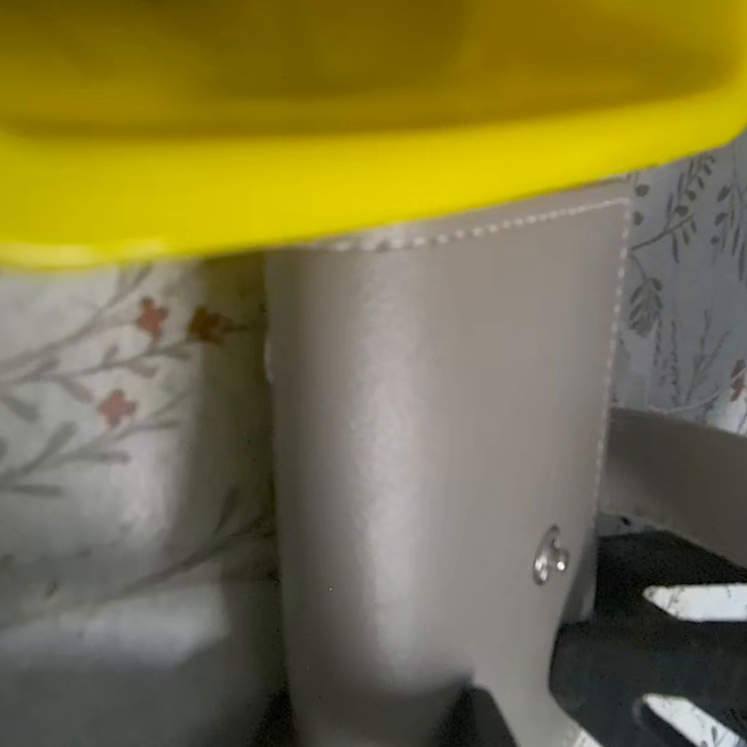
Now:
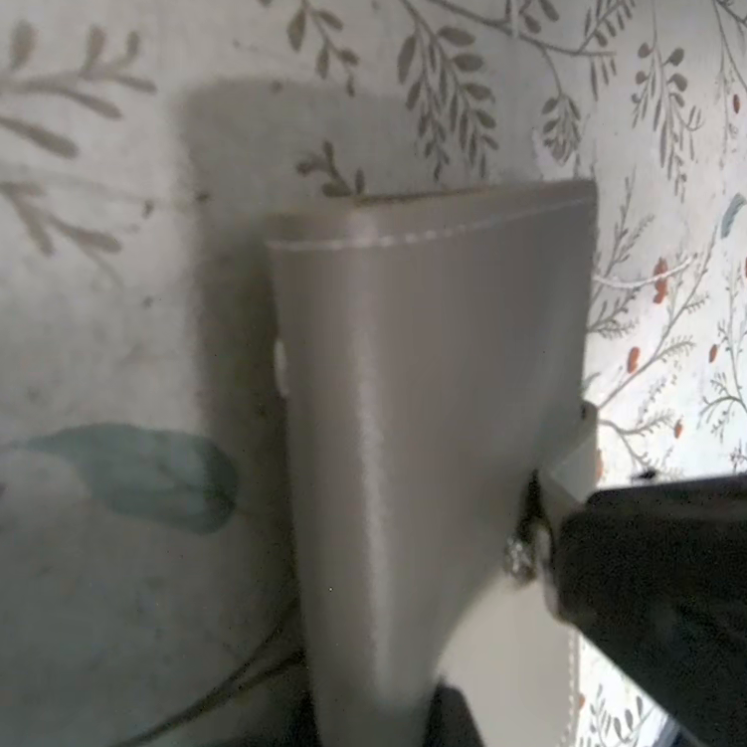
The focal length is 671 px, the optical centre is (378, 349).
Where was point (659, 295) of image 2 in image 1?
[737, 392]
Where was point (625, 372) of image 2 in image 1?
hidden
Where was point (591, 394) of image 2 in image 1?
hidden
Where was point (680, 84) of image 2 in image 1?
out of view
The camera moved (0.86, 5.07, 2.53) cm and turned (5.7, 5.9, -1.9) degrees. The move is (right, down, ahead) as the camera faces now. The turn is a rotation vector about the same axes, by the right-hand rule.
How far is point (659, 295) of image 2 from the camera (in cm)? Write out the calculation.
Same point in image 1: (737, 392)
Lens distortion: small
With the camera's turn undone = (737, 392) rotated by (-5.7, -5.9, 1.9) degrees = (653, 466)
Parallax in y = 466 - 295 = 171 px
Pixels from centre = 466 - 349 = 117 px
Depth = (focal length * move down - pixels from centre * move ahead) / parallax = (671 * 5.07 - 117 * 2.53) / 171 = (3401.97 - 296.01) / 171 = 3105.96 / 171 = 18.2 cm
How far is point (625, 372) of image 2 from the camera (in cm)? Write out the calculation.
Same point in image 1: hidden, so can't triangulate
Depth by eye: about 17.4 cm
